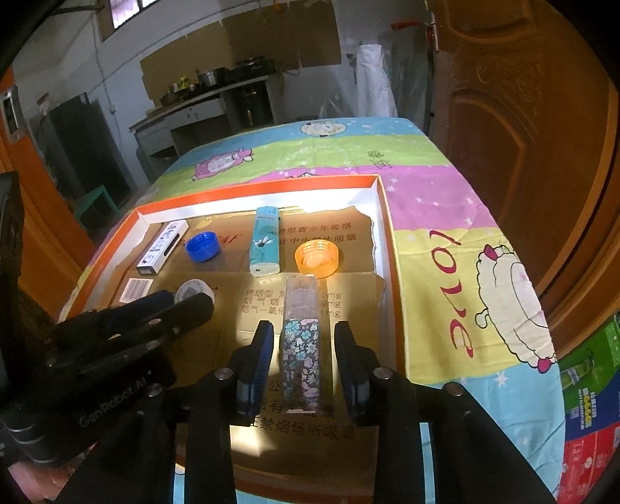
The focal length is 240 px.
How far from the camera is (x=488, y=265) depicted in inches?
6.07

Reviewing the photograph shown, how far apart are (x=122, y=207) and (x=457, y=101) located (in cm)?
291.0

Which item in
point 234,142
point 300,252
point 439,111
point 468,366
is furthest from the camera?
point 439,111

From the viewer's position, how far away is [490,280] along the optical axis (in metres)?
0.145

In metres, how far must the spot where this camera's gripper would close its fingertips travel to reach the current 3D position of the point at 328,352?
0.018

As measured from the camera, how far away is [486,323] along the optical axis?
125mm

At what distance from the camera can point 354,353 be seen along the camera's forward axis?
3.62 inches

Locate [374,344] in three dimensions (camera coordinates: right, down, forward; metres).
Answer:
(0.040, 0.046, 0.130)

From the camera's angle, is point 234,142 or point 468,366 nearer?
point 468,366

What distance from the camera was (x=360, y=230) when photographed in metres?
0.191

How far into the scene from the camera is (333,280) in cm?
16.2

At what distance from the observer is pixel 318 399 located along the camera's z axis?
100 millimetres

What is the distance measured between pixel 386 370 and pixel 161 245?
22.7 cm

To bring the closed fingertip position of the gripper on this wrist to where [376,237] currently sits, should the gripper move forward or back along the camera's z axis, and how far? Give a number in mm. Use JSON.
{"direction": "forward", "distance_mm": 51}

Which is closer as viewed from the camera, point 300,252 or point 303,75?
point 300,252

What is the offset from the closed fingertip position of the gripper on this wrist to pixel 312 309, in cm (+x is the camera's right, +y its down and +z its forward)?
(0.3, -1.2, 0.2)

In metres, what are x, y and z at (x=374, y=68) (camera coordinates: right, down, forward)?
(0.366, -1.041, 0.909)

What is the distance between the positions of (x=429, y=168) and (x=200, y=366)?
0.324 meters

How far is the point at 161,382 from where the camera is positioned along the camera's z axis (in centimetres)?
7.4

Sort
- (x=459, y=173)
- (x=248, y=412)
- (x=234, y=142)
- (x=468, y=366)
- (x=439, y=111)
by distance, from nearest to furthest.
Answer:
(x=248, y=412), (x=468, y=366), (x=459, y=173), (x=234, y=142), (x=439, y=111)

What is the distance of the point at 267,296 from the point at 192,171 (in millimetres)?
347

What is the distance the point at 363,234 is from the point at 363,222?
1.5 cm

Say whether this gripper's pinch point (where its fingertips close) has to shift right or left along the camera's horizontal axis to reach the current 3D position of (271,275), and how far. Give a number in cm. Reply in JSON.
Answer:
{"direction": "left", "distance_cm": 2.6}

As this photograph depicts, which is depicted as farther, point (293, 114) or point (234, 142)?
point (293, 114)

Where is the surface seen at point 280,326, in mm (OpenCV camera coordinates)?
(-16, 38, 148)

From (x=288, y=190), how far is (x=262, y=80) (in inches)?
60.06

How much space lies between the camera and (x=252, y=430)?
11.0 cm
